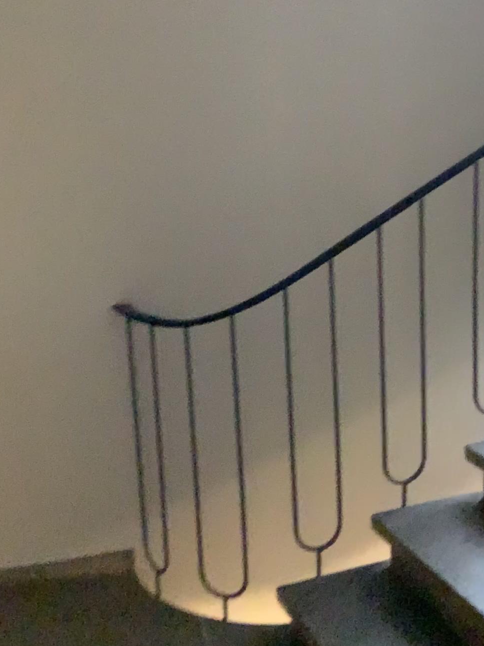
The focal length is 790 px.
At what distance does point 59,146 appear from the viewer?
2.33m

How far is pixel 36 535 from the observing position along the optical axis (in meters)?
2.60

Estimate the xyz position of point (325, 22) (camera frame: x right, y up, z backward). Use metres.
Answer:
(0.26, 0.94, -2.41)

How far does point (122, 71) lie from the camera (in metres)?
2.32

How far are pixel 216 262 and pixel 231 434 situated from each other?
1.92ft

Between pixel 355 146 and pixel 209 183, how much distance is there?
496mm

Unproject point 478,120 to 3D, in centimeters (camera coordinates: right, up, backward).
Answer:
(79, 68, -262)

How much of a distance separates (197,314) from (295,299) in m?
0.33

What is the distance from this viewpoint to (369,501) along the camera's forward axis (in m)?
2.88

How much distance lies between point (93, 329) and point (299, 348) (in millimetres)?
681

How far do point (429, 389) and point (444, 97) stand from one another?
996mm

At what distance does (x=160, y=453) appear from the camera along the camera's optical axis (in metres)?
2.64

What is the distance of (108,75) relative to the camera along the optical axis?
7.57 ft

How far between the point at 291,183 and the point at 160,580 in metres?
1.38

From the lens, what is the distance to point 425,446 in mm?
2849

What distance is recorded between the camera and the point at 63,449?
2.57 m

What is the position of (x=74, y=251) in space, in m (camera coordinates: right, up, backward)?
(-0.52, 0.22, -2.42)

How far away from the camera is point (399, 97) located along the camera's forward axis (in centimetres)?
253
